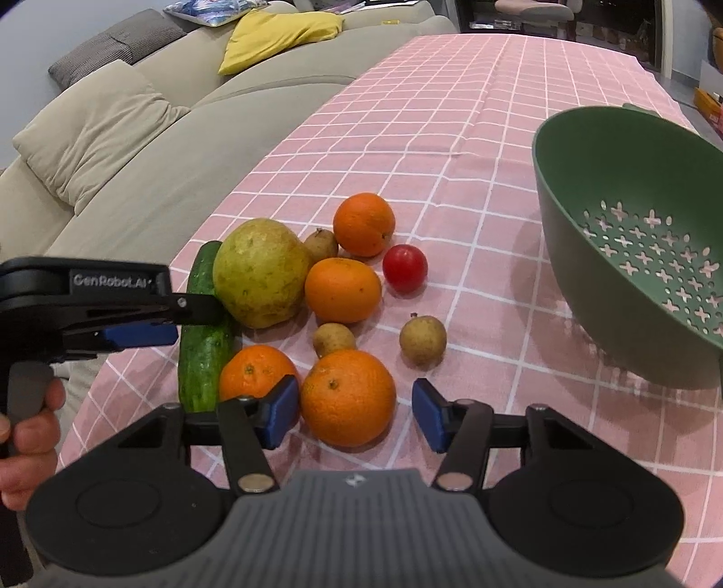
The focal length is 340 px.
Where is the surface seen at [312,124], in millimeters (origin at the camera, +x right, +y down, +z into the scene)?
(-63, -252, 425)

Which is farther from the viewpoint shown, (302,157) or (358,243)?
(302,157)

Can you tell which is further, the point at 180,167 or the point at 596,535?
the point at 180,167

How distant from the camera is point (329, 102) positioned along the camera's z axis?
467mm

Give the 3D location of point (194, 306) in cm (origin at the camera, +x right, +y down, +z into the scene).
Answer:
(-9.0, 0.1, 17.2)

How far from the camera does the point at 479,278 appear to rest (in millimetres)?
203

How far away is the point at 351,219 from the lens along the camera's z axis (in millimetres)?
215

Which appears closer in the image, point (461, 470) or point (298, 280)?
point (461, 470)

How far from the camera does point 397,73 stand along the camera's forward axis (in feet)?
1.64

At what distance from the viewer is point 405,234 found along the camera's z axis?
9.55 inches

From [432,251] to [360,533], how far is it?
0.20 meters

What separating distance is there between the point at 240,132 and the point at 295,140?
0.18 meters

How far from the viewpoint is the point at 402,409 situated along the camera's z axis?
6.66 inches

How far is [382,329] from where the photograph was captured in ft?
0.66

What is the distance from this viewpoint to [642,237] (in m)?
0.18

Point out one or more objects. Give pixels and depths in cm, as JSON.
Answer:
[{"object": "green colander", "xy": [633, 253], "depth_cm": 17.9}, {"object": "yellow cushion", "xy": [280, 32], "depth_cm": 89.4}, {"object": "cucumber", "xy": [203, 353], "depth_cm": 18.6}, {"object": "red tomato", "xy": [405, 267], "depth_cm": 19.6}]

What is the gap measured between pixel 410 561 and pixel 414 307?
0.17 meters

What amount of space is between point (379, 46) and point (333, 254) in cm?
82.6
